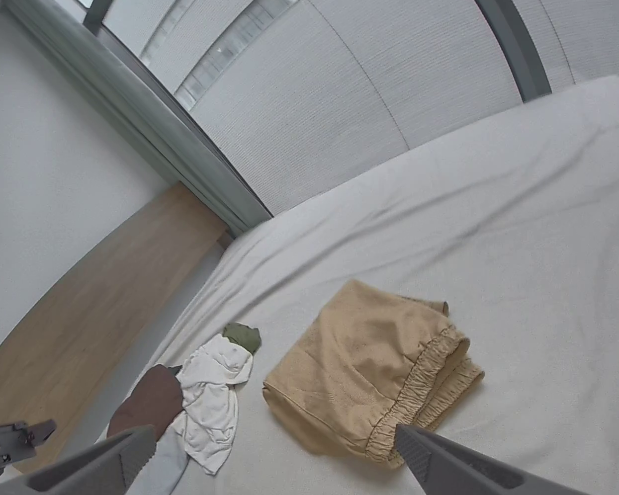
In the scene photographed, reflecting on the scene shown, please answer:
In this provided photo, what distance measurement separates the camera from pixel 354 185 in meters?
0.999

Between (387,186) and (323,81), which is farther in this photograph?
(323,81)

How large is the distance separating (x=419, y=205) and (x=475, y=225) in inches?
7.15

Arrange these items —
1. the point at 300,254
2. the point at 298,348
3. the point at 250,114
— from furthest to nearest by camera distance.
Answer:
the point at 250,114 > the point at 300,254 > the point at 298,348

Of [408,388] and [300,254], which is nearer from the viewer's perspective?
[408,388]

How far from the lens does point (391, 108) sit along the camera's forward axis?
40.25 inches

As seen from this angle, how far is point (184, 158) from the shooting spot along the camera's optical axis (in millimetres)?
1215

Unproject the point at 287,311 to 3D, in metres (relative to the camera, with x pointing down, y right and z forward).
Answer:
(0.141, -0.048, 0.563)

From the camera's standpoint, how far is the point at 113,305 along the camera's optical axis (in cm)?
82.7

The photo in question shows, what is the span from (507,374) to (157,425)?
0.621 m

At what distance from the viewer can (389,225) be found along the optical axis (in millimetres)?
595

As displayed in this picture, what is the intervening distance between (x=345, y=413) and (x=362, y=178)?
35.52 inches

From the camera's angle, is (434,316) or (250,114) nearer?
(434,316)

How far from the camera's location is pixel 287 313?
55.6 cm

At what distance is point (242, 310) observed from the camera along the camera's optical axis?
26.77 inches

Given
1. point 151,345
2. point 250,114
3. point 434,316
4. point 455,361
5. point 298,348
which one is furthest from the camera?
point 250,114

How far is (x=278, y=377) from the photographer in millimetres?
350

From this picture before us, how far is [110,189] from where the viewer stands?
105.9 centimetres

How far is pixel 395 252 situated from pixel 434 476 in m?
0.471

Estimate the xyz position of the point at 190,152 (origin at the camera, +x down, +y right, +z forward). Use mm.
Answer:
(-491, -571, 1188)

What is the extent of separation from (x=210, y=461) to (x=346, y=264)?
1.558ft

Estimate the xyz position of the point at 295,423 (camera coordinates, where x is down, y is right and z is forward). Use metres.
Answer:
(0.232, -0.014, 0.292)

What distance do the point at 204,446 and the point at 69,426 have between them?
69.3 cm
